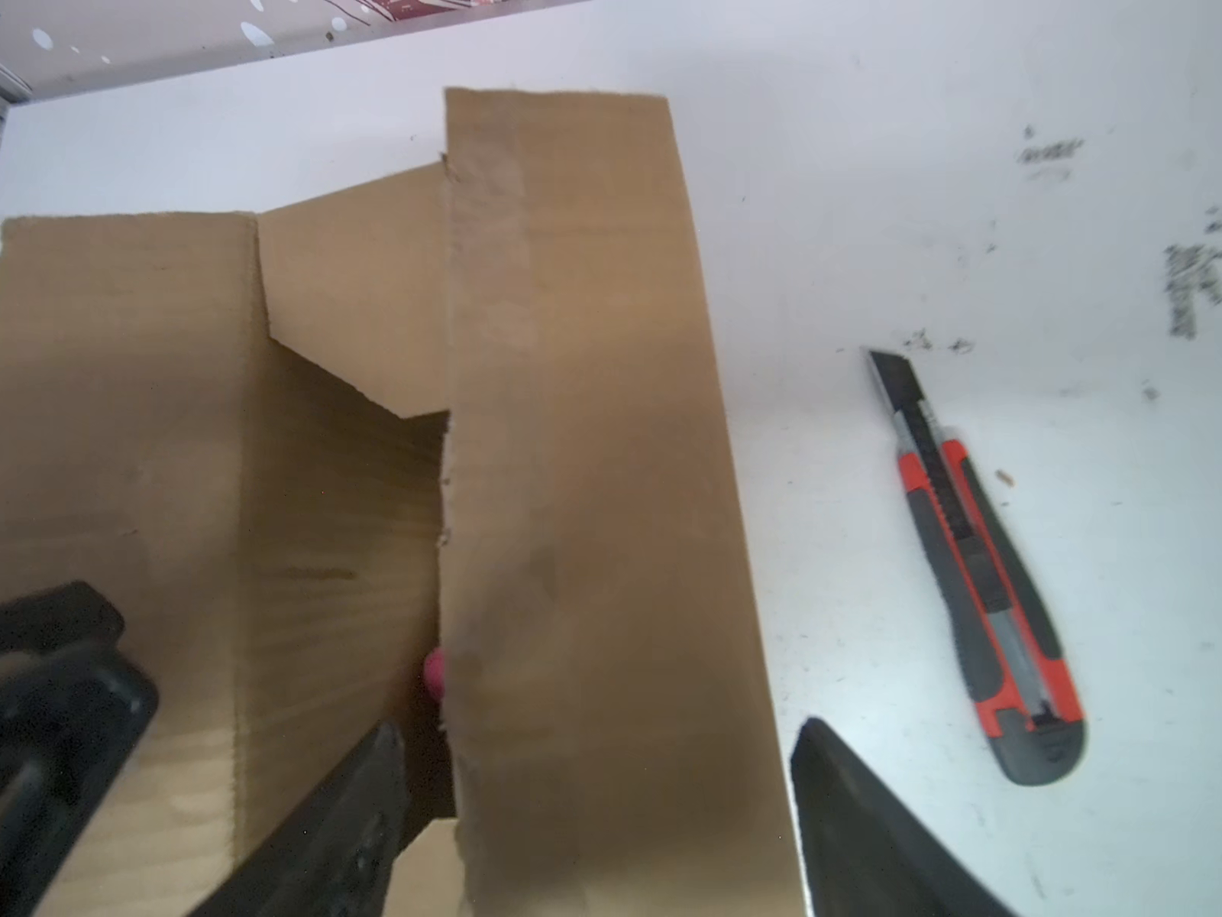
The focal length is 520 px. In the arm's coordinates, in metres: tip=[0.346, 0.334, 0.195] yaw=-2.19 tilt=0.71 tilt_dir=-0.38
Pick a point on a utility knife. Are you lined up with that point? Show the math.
Utility knife: pixel (982, 571)
Spot straight below the gripper: (667, 631)
Error right in the image ~ 0.145 m
Error up in the image ~ 0.027 m
Image right, in the arm's axes = (cos(yaw), sin(yaw)) = (cos(-2.19), sin(-2.19)) = (-0.580, -0.814)
Image up, in the arm's axes = (-sin(yaw), cos(yaw)) = (0.814, -0.580)
Move = error right * image right + error up * image up = 0.145 * (-0.580, -0.814) + 0.027 * (0.814, -0.580) = (-0.062, -0.134) m
Goal = tip + move = (0.346, 0.334) + (-0.062, -0.134) = (0.284, 0.200) m
Distance to move = sqrt((-0.062)**2 + (-0.134)**2) = 0.148 m
Lined up (within 0.02 m)? 0.148 >= 0.02, so no
